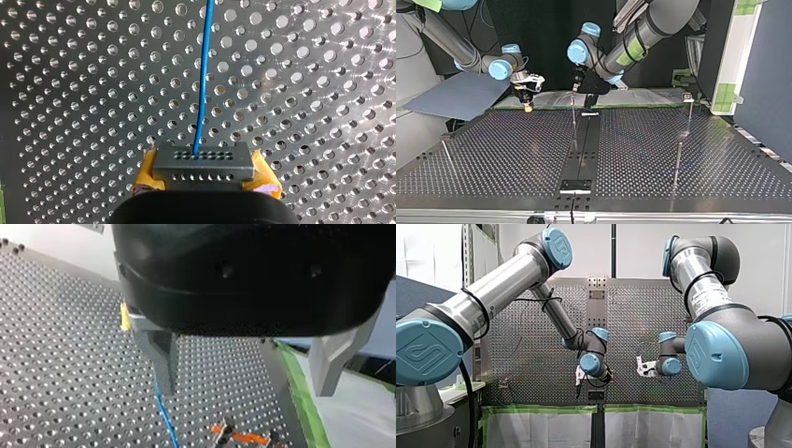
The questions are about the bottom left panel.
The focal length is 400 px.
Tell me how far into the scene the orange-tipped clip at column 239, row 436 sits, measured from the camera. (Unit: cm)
19.8 centimeters from the camera.
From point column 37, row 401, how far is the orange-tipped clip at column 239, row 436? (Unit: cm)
28.2 centimeters or so.
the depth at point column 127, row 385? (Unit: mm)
I'd estimate 498 millimeters.
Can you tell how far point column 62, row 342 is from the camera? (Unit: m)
Estimated at 0.533 meters.
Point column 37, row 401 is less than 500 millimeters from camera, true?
Yes
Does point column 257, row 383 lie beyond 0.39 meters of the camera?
Yes
